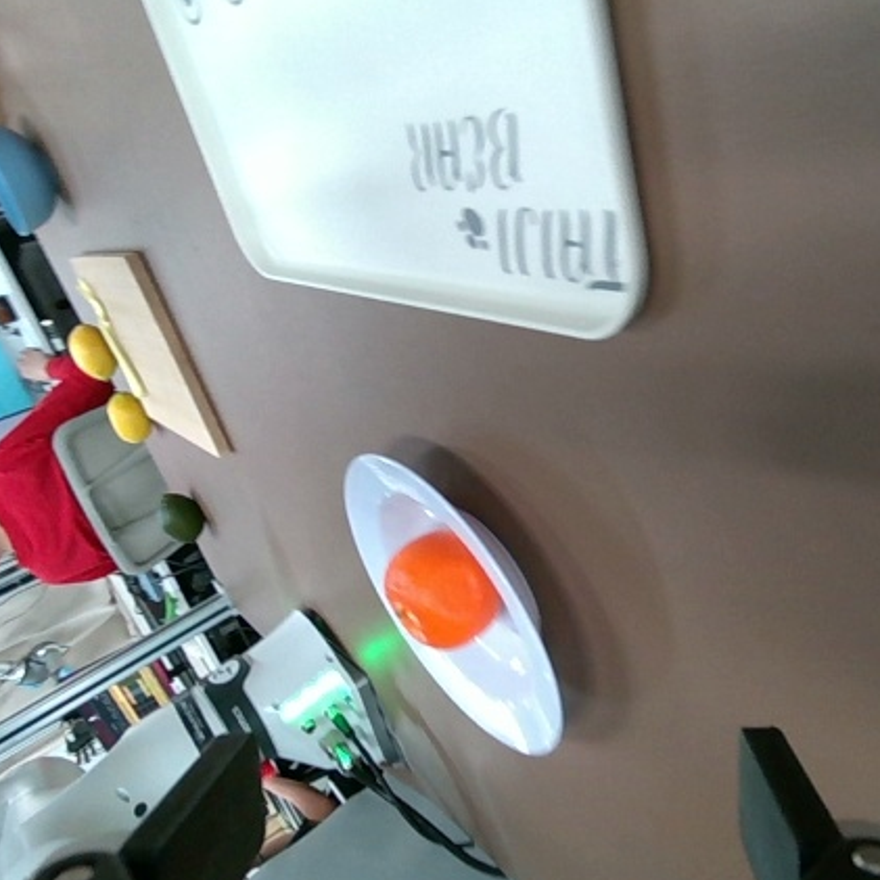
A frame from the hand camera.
Operator: right of the claw: the plate at (498, 678)? (Y/N)
Robot: N
Operator: From the jaws, how far left or right is the orange at (442, 598) in centimeters? Use signs: + is right.
Robot: -5.4
Operator: How far does the camera sit from the orange at (442, 598) in centimeters?
Robot: 47.9
Operator: Along the approach direction, how far is the plate at (498, 678) past the fingertips in centimeters?
Robot: 36.4
